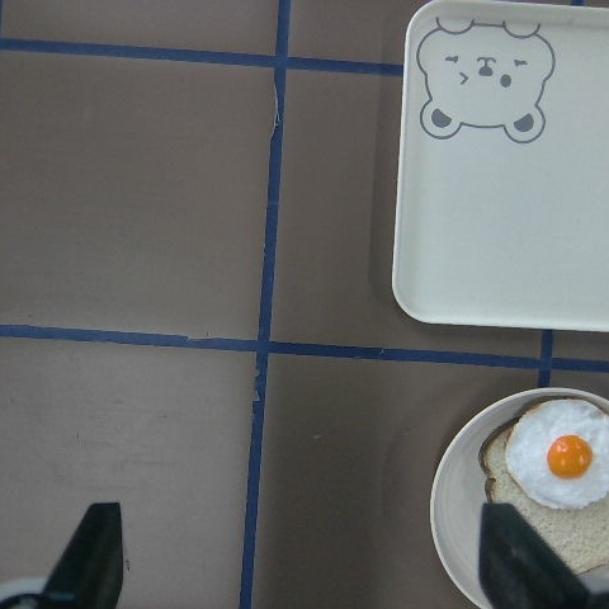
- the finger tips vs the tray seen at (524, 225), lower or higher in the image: lower
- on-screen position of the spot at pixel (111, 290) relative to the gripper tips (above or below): above
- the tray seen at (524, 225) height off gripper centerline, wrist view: up: 0.090 metres
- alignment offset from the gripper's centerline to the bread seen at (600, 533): right: 0.275 metres, down: 0.163 metres
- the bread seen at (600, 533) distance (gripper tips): 0.442 metres
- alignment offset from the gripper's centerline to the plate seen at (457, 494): right: 0.162 metres, down: 0.136 metres
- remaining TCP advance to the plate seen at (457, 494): 0.324 metres
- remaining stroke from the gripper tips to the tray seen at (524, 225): 0.347 metres
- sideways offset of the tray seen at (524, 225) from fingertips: right: 0.219 metres
